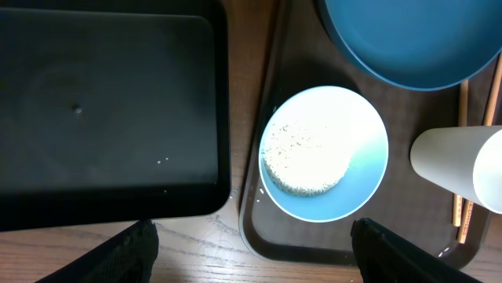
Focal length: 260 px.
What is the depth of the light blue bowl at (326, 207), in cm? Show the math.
Actual span ~ 12.2 cm
Edge pixels: (323, 86), (323, 221)
Span in pixels = 221 - 86 = 135 px
Depth = focal length * actual span / span in pixels = 260 * 12.2 / 135 = 23.5 cm
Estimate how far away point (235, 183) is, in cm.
26.5
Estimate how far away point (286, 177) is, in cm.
25.7
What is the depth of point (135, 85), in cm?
23.5
